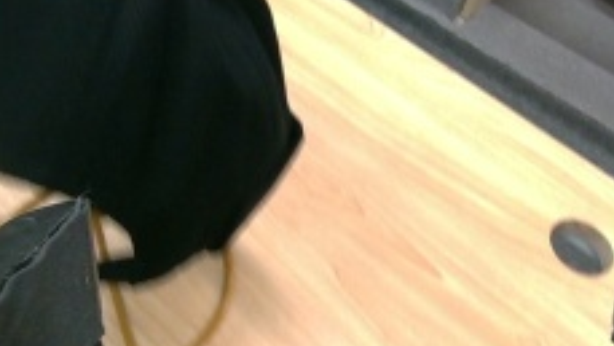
Give me the direct distance from point x=197, y=1 to point x=73, y=140. Report lengths in cm. -> 5.9 centimetres
i need the depth for point x=221, y=304
Report lengths in cm. -> 37.0 centimetres
Which has the larger distance to the camera, point x=564, y=232 or point x=449, y=30? -> point x=449, y=30
What distance separates point x=73, y=140 from the camera, in cm? -> 18.0 centimetres
